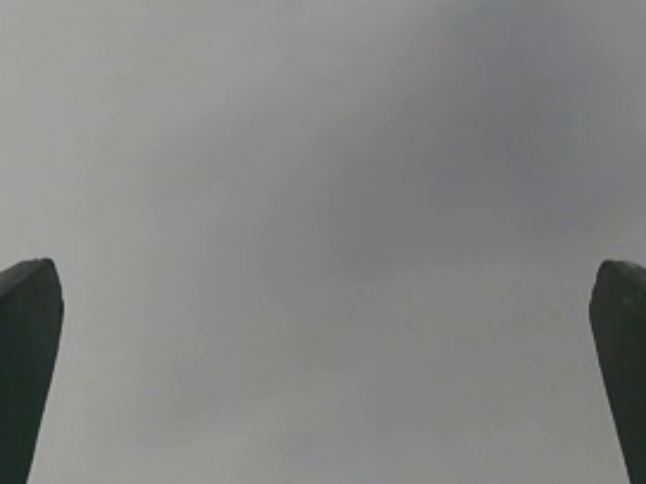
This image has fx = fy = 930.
(1) Estimate depth: pixel [269, 124]. Give it in millimeters. A rough figure will do.
Solution: Its depth is about 252 millimeters.
(2) What's the camera's distance to pixel [328, 297] in millimeters? A rough figure will do.
Solution: Its depth is about 257 millimeters.
(3) Depth reading at pixel [431, 183] in millimeters? A rough figure will do.
Solution: Around 255 millimeters.
(4) So how far away from us is pixel [578, 390] in this picture in millimeters? A rough figure will do.
Solution: That's 262 millimeters.
(5) depth of pixel [623, 482]
Give it in millimeters. A rough figure will do.
Solution: It's roughly 266 millimeters from the lens.
(6) Estimate the true distance between pixel [623, 482] and pixel [578, 390]. Give it in millimeters. A rough figure will do.
Solution: Roughly 30 millimeters.
(7) From the camera, how far is pixel [127, 136] in millimeters? A rough figure will do.
Solution: About 251 millimeters.
(8) Pixel [231, 169] — depth in millimeters? A rough figure will do.
Solution: Estimated at 253 millimeters.
